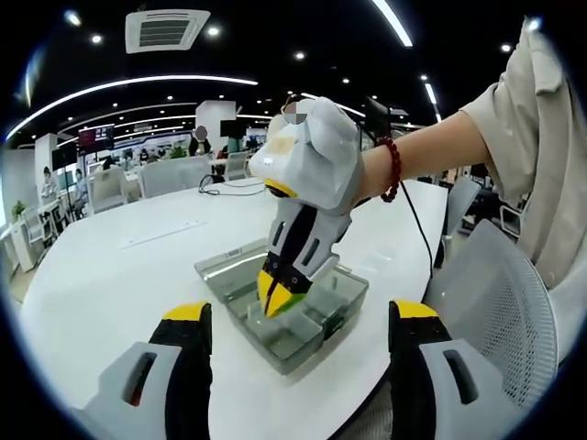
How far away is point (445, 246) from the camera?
921 millimetres

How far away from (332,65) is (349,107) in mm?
1994

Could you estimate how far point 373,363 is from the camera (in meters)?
0.168

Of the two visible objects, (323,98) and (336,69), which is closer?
(323,98)

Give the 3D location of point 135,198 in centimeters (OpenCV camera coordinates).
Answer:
(-189.4, -24.5, 164.3)

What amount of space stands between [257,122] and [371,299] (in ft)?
20.788

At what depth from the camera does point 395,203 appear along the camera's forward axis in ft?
2.657

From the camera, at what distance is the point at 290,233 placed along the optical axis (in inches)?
7.48

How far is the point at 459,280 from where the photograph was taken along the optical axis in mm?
206

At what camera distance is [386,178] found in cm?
16.9

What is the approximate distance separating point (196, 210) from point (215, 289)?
0.507m

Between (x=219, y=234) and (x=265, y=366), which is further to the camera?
(x=219, y=234)

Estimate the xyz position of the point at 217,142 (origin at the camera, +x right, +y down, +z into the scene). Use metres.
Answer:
(-2.247, -2.148, 4.761)

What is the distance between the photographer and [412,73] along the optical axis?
2788 mm

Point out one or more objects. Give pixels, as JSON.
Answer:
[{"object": "mesh chair", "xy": [499, 320]}]

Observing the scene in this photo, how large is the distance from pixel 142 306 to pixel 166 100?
617.2 cm

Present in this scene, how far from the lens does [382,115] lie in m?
1.827
